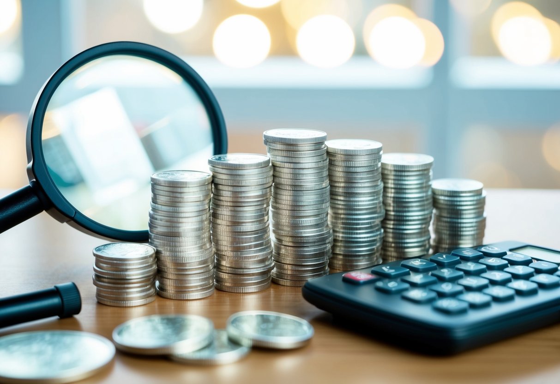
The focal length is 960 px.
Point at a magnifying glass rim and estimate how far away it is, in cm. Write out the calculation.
Location: (52, 88)
Opposite edges: (44, 191), (179, 58)
Size in pixels = √((179 − 44)² + (191 − 58)²) = 190 px
Actual size ≈ 6.6 cm
Depth = focal length × actual size ÷ size in pixels = 960 × 6.6 ÷ 190 = 33.3 cm
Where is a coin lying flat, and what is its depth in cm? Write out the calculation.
Location: (164, 334)
Opposite edges: (112, 338), (213, 330)
Size in pixels = √((213 − 112)² + (338 − 330)²) = 101 px
Actual size ≈ 2.8 cm
Depth = focal length × actual size ÷ size in pixels = 960 × 2.8 ÷ 101 = 26.6 cm
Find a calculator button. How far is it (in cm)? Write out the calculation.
Location: (389, 271)
Opposite edges: (371, 270), (410, 273)
Size in pixels = √((410 − 371)² + (273 − 270)²) = 39 px
Actual size ≈ 1.2 cm
Depth = focal length × actual size ÷ size in pixels = 960 × 1.2 ÷ 39 = 29.5 cm
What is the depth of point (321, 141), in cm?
32.3
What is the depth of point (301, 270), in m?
0.325
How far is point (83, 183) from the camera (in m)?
0.337
